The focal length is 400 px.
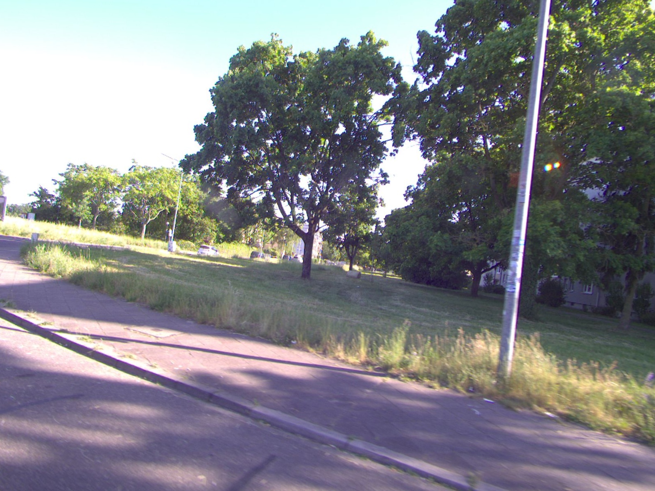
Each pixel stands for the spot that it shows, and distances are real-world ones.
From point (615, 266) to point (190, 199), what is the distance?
58.6m

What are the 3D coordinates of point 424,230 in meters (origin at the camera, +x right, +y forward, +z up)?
(3.80, 16.20, 0.57)

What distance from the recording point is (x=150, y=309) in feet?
25.9

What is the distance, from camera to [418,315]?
48.5 ft

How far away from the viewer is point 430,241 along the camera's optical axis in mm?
15809

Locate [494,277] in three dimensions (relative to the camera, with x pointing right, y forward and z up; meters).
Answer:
(23.59, 58.52, -4.34)

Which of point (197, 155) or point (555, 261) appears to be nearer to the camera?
point (555, 261)

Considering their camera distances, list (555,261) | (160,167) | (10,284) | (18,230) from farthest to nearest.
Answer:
(160,167)
(18,230)
(555,261)
(10,284)

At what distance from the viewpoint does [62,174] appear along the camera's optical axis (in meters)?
62.7

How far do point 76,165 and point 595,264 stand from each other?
6960 cm

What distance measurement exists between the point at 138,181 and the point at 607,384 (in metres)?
60.8

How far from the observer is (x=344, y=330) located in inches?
304

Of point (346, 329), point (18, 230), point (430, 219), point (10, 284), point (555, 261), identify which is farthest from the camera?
point (18, 230)

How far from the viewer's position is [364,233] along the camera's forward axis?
51287 mm

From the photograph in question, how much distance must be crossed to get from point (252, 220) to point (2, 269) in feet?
39.5

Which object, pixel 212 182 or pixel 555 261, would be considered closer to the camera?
pixel 555 261

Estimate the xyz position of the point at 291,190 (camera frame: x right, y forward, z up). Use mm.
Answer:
(-2134, 23850, 3154)

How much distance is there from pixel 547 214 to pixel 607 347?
4357 millimetres

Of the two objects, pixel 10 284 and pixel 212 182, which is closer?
pixel 10 284

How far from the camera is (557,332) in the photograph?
50.3 feet

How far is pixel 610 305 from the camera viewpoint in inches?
1354

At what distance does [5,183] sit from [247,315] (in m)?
67.3

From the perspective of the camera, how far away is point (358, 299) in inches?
699
